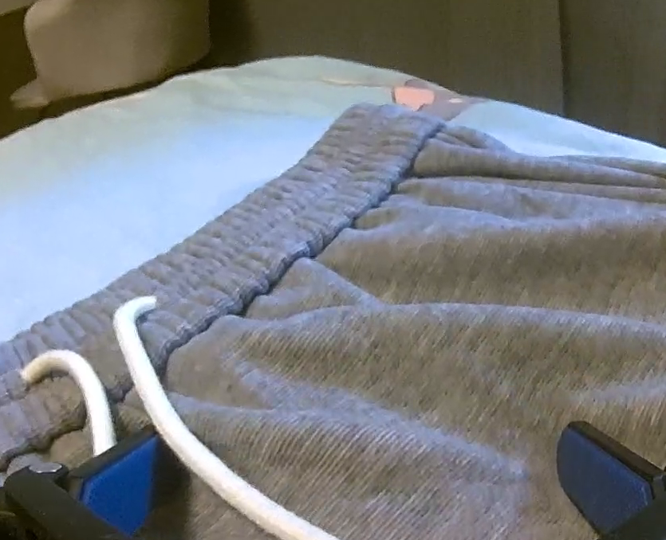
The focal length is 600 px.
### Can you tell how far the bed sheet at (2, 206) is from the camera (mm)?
Approximately 316 millimetres.

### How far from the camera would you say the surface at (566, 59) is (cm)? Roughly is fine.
Approximately 89 centimetres.

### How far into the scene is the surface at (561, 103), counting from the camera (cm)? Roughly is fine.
Approximately 92 centimetres.

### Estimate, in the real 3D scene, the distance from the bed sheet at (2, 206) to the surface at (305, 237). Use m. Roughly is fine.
Approximately 0.21 metres.

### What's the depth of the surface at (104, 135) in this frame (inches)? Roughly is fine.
Approximately 16 inches.

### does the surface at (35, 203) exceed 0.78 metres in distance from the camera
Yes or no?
No.

